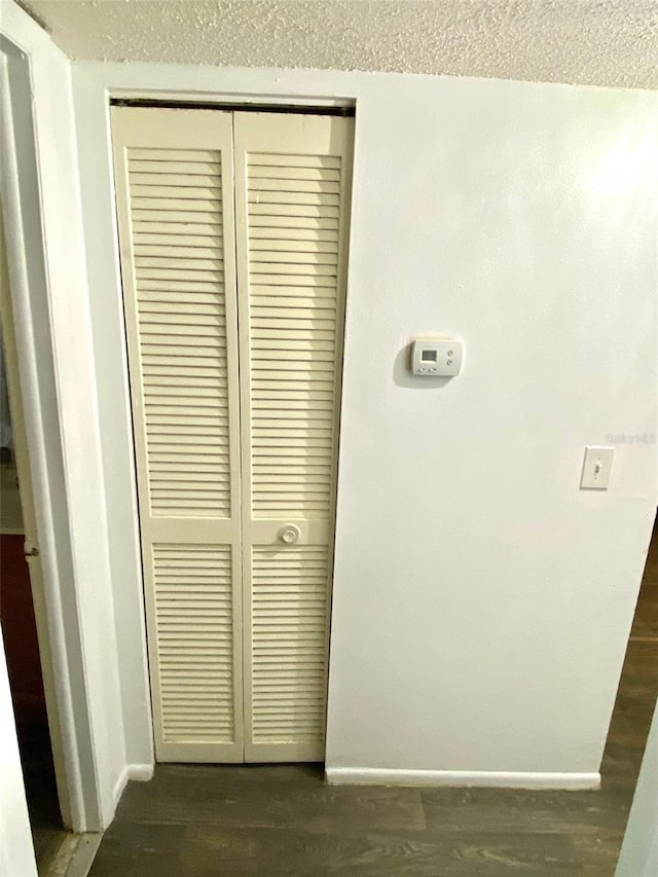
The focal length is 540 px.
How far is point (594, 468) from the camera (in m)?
1.389
